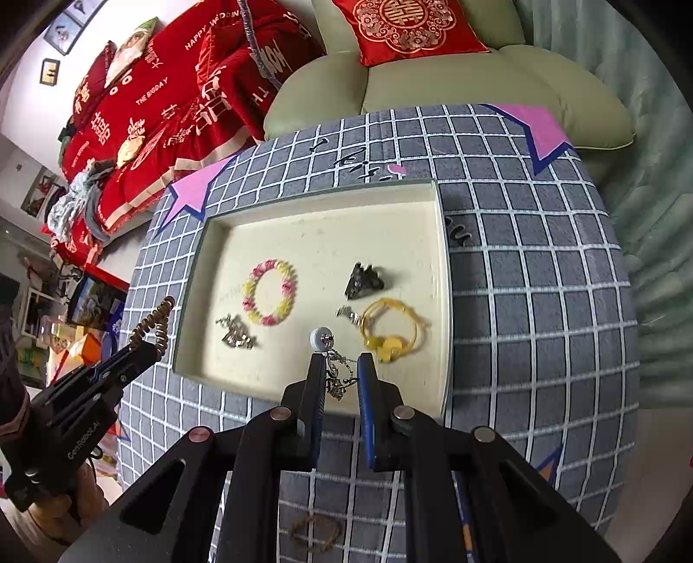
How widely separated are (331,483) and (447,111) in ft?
1.542

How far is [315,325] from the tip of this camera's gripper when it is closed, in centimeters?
12.7

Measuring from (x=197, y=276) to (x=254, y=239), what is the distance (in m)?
0.088

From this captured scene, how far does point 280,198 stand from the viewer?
27.8cm

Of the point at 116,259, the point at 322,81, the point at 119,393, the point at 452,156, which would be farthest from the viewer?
the point at 116,259

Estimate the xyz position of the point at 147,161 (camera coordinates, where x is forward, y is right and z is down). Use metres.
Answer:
(0.867, -0.882, -0.618)

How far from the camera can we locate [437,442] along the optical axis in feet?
0.200

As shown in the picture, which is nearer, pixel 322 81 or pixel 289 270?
pixel 289 270

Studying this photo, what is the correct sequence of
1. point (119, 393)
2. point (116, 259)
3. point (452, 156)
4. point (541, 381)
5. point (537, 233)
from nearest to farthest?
1. point (119, 393)
2. point (541, 381)
3. point (537, 233)
4. point (452, 156)
5. point (116, 259)

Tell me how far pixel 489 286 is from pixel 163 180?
1.240 metres

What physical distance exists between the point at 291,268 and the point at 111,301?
65.8 centimetres

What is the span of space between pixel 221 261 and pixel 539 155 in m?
0.435

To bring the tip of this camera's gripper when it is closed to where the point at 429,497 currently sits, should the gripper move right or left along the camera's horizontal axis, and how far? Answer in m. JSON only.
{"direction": "right", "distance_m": 0.019}

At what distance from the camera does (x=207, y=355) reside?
0.289m

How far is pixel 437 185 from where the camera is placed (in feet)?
0.716

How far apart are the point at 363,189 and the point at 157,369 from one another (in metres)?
0.372

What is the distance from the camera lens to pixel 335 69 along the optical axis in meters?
0.543

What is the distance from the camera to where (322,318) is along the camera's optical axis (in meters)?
0.252

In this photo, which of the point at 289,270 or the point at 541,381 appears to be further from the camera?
the point at 289,270

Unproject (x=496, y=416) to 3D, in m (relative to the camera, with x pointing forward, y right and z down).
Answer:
(0.178, 0.131, 0.100)

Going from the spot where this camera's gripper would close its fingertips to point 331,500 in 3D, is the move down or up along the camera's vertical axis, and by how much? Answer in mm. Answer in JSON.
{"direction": "down", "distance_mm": 156}

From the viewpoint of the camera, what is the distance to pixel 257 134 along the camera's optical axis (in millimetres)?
715

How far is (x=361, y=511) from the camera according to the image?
0.609 ft

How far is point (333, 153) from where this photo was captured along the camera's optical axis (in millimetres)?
325

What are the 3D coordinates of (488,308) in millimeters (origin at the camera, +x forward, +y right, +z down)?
(208, 131, 11)

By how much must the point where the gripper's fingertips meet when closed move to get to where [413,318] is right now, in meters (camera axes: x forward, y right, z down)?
(0.093, 0.062, -0.017)

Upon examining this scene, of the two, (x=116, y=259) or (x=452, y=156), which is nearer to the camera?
(x=452, y=156)
